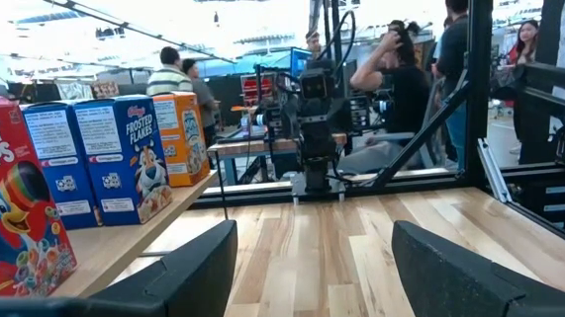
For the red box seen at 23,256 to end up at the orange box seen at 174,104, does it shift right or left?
Right.
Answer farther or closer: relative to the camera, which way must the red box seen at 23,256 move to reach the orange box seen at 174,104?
Farther.
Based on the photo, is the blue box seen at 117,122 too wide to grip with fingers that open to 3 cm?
Yes.
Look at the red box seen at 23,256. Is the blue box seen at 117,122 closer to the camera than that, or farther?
Farther.
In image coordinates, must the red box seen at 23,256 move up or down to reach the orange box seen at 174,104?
Up.
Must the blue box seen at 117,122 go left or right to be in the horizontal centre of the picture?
Right.
